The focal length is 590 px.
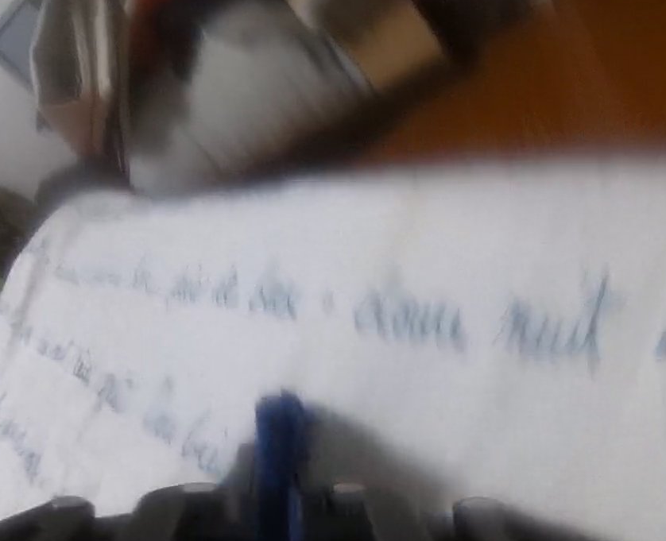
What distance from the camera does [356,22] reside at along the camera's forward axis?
1.330 metres

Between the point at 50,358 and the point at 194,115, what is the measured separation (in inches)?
45.77

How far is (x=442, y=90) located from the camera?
1.481m

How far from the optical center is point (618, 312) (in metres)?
0.133

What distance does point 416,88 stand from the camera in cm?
144.1

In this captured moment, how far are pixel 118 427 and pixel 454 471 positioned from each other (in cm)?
17.8

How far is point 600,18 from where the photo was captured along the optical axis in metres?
1.282

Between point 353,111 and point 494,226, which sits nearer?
point 494,226

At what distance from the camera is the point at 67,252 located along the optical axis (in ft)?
1.746

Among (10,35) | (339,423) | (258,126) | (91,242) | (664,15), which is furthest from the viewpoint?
(10,35)

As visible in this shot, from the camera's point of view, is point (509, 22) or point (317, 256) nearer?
point (317, 256)

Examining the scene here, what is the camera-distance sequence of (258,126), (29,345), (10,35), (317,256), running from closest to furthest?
1. (317,256)
2. (29,345)
3. (258,126)
4. (10,35)

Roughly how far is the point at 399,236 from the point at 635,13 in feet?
4.536

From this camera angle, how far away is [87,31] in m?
1.230

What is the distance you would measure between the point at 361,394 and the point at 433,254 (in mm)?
51

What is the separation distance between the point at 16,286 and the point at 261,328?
429mm

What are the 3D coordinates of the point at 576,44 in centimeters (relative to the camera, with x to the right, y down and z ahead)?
(59.3, -54.9, 127.6)

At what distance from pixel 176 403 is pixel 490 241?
14.3 centimetres

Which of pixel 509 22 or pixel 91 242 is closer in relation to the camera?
pixel 91 242

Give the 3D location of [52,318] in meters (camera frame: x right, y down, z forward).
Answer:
(-0.223, 0.036, 0.434)

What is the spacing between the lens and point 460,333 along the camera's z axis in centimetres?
16.3

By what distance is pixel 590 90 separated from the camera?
44.90 inches

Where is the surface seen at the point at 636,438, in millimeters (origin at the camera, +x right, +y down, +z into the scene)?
(65, 34, 111)
